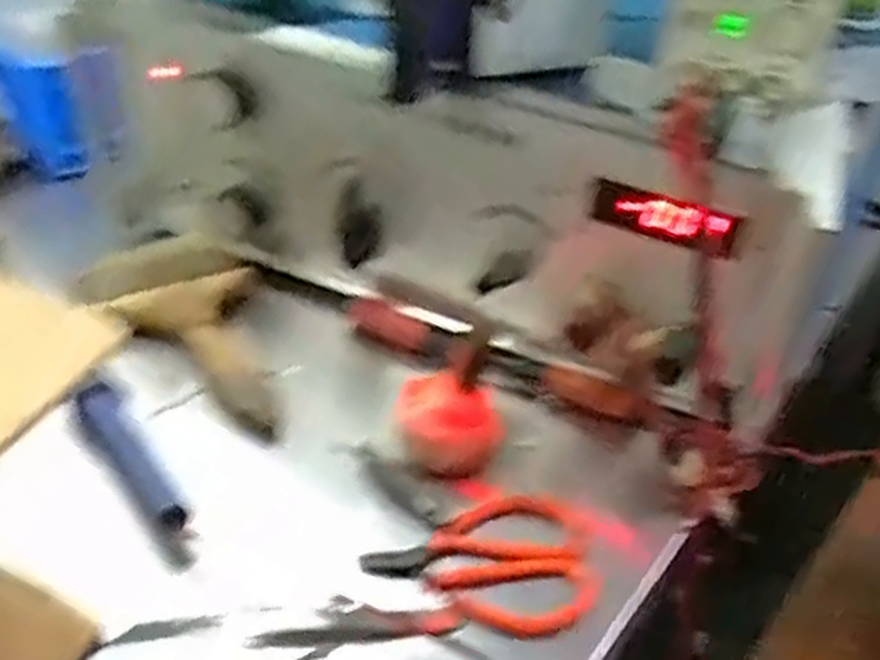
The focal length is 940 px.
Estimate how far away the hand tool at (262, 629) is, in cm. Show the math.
Edges: (99, 646), (465, 618)
True size across the line of sight ≈ 16.0 cm
Apparent size = √((465 - 99)² + (646 - 618)²) = 367 px
Distance = focal length · true size / apparent size = 940 · 16.0 / 367 = 41.0 cm
